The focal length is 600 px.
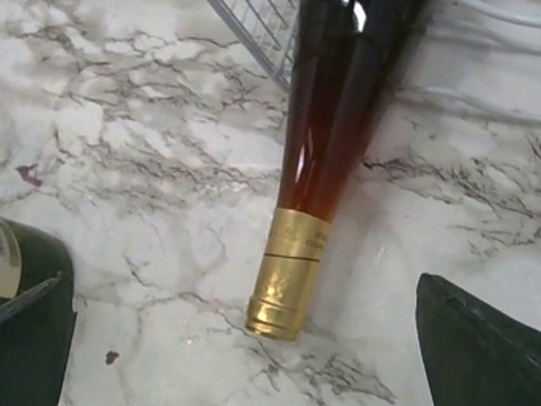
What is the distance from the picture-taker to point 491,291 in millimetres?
304

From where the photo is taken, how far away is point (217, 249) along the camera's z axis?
35.9 cm

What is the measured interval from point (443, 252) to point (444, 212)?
0.02m

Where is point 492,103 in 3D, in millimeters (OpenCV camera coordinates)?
(120, -54, 326)

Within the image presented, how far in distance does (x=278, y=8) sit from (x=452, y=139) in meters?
0.14

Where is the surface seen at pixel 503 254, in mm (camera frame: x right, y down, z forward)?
(118, 26, 306)

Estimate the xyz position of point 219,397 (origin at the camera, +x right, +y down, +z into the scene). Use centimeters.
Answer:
(-2.9, 10.9, 33.7)

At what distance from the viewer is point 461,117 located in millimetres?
330

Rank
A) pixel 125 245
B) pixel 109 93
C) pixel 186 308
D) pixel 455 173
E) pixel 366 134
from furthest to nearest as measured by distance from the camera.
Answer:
pixel 109 93
pixel 125 245
pixel 186 308
pixel 455 173
pixel 366 134

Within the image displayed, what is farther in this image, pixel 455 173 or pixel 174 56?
pixel 174 56

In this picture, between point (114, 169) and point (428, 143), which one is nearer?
point (428, 143)

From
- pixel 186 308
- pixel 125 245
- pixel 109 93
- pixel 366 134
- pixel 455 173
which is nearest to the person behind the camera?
pixel 366 134

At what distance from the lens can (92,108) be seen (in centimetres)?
41.8

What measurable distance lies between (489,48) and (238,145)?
0.15m

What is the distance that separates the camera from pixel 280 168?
360 millimetres

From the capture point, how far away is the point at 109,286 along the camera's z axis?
0.38 m

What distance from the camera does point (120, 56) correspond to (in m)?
0.42

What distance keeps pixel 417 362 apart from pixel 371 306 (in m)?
0.04

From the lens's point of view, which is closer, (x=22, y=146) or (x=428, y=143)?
(x=428, y=143)

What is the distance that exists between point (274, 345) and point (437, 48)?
0.628 ft

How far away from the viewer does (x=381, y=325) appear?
12.49 inches

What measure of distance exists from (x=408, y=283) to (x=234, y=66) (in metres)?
0.17

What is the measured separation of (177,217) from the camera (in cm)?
37.4
